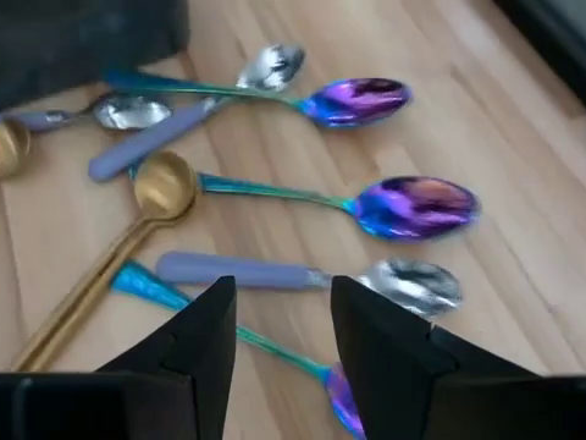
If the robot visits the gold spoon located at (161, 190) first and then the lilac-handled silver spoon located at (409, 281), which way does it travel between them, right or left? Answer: Right.
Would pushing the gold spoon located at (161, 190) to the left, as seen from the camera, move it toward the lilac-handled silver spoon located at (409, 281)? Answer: No.
